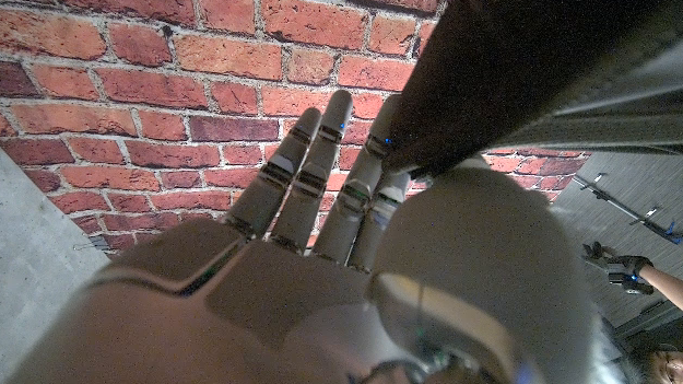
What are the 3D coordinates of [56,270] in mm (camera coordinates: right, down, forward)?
(-868, 223, 745)

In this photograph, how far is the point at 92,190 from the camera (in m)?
0.591

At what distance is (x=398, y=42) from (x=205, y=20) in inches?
13.77

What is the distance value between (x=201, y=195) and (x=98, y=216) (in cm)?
26.8

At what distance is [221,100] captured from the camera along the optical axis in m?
0.503

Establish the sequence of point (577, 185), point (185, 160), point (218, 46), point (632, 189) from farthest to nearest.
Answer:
1. point (577, 185)
2. point (632, 189)
3. point (185, 160)
4. point (218, 46)

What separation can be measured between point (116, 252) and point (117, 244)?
1.38 inches

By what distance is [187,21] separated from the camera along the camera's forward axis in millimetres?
424

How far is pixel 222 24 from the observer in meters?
0.433

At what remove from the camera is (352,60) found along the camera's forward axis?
49.5 centimetres

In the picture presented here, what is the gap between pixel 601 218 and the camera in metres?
1.604

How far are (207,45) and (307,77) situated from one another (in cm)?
18.3

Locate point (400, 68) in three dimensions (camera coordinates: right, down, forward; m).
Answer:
(0.126, -0.241, 0.521)

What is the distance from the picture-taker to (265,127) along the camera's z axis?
55.5 centimetres

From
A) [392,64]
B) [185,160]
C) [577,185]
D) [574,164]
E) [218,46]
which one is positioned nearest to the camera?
[218,46]

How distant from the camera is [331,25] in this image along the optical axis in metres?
0.458

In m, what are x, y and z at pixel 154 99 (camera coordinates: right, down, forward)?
(-0.367, -0.168, 0.488)

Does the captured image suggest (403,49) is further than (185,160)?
No

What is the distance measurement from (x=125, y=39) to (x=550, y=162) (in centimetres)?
113.2

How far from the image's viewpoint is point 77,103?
0.476 m

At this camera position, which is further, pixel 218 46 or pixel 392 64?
pixel 392 64

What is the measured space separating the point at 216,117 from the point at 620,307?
2577 millimetres

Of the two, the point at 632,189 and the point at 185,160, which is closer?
the point at 185,160
